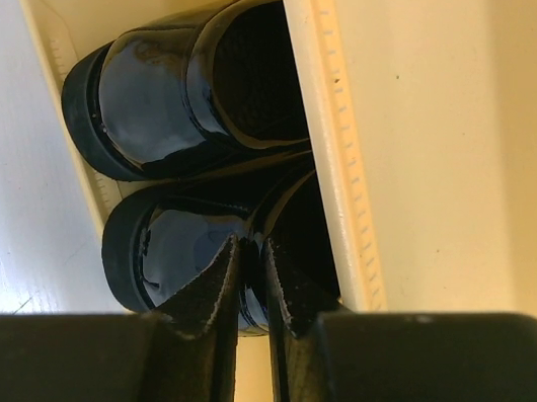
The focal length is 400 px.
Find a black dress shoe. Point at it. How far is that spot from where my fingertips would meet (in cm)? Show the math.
Where the fingertips would meet: at (251, 241), depth ≈ 14.9 cm
Black dress shoe: at (192, 94), depth ≈ 13.4 cm
Forward = object depth - fingertip depth = 13.4 - 14.9 = -1.5 cm
Right of the fingertips ≈ -2.0 cm
Down from the fingertips ≈ -5.2 cm
Distance = sqrt(forward^2 + right^2 + down^2) = sqrt((-1.5)^2 + (-2.0)^2 + (-5.2)^2) = 5.8 cm
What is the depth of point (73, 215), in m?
0.203
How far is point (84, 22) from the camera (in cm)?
20.3
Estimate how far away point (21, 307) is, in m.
0.188
